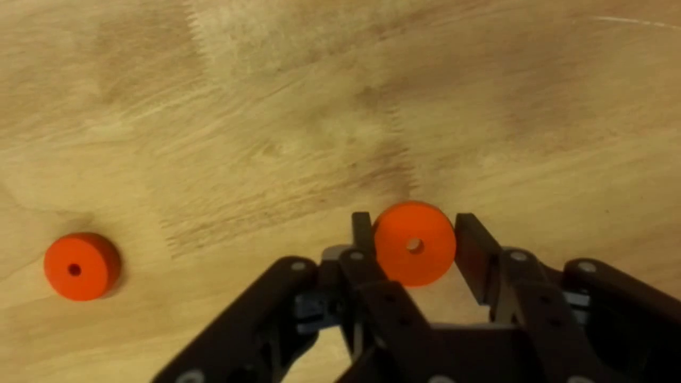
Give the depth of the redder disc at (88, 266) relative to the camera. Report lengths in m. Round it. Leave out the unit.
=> 0.20
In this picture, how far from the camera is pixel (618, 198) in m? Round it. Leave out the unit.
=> 0.19
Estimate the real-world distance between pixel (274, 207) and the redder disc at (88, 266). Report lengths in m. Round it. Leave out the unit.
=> 0.10
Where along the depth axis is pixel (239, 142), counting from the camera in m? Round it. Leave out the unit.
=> 0.20
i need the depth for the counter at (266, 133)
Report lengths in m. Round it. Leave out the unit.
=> 0.19
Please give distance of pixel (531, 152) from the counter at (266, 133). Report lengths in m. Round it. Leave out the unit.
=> 0.13
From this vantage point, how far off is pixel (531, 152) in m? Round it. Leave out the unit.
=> 0.19
